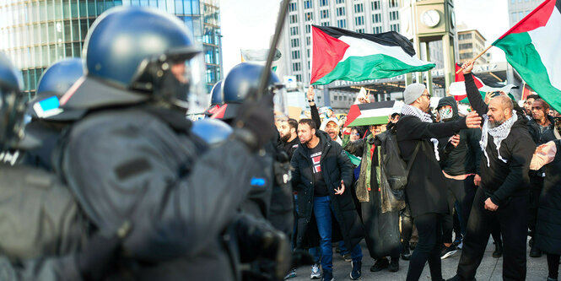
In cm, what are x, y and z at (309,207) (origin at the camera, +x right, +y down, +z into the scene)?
(35, 81, 647)

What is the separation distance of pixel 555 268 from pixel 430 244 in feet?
5.16

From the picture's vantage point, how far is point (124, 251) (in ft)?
5.29

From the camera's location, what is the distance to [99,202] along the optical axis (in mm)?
1568

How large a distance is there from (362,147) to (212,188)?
686 cm

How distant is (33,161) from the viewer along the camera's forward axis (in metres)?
2.20

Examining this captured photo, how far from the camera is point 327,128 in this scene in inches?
366

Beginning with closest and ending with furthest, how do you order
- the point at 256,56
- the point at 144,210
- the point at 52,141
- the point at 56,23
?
the point at 144,210 → the point at 52,141 → the point at 256,56 → the point at 56,23

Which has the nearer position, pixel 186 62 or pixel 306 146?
pixel 186 62

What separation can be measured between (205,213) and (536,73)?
5041mm

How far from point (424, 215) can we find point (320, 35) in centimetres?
488

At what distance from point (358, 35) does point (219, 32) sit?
41567 millimetres

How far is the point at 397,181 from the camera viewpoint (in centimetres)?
521

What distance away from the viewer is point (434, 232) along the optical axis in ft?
16.2

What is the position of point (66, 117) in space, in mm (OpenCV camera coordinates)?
(-936, -99, 2314)

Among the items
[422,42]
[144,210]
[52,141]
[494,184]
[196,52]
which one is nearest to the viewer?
[144,210]

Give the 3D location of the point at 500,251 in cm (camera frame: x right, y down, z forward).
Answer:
(285, 144, 687)

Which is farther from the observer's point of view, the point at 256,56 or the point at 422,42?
the point at 422,42

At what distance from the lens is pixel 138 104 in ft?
5.91

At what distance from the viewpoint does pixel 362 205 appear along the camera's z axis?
6941 mm

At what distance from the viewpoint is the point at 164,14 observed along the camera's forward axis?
1950 mm

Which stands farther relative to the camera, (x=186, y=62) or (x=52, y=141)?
(x=52, y=141)

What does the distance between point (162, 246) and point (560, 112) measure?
4649mm
